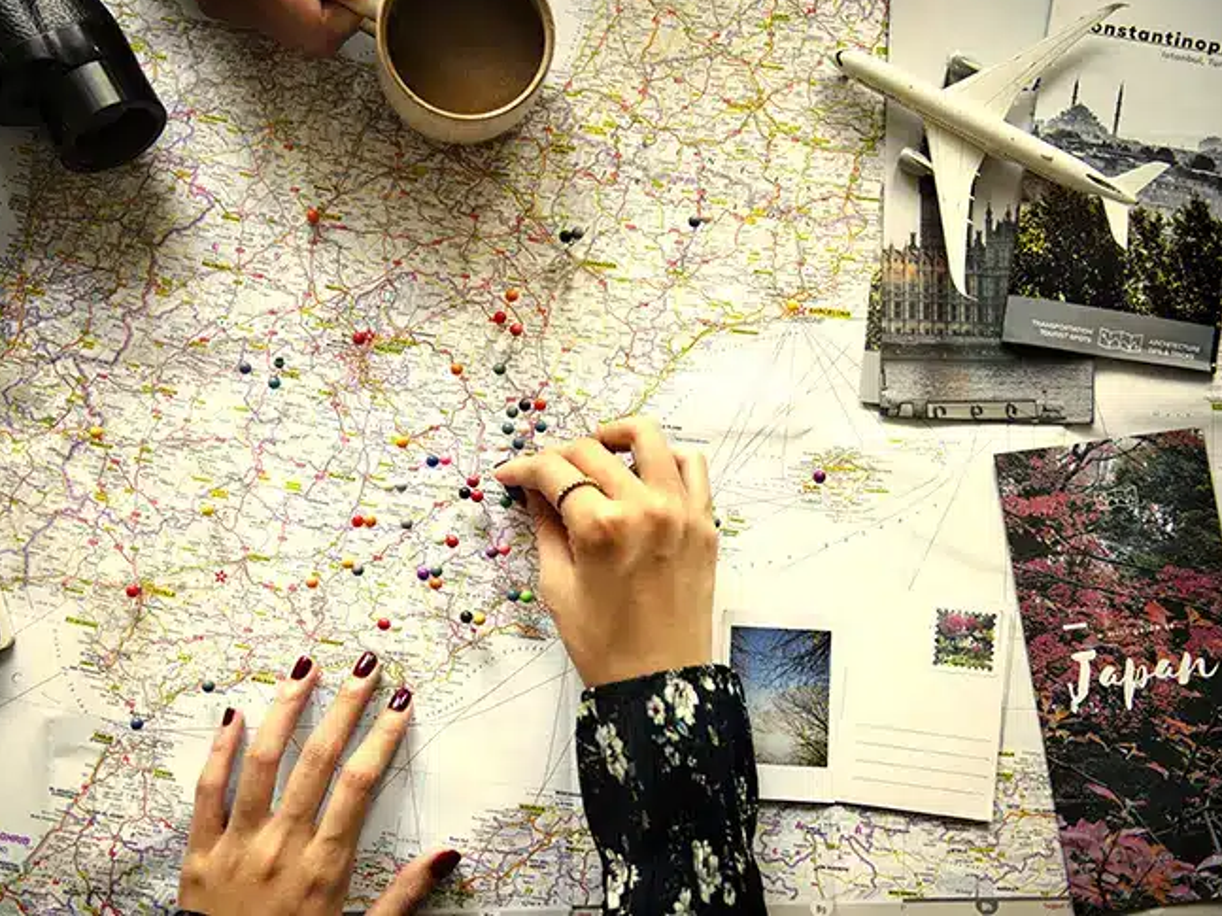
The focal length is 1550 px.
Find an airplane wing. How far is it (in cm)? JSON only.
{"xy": [954, 195], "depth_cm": 70.4}
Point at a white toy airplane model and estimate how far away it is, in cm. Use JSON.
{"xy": [986, 133], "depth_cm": 69.7}
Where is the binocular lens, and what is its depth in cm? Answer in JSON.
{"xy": [102, 116], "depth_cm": 65.1}
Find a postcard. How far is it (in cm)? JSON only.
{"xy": [875, 701], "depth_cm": 69.2}
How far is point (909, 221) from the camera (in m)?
0.717
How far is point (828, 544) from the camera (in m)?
0.702
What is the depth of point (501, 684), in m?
0.692
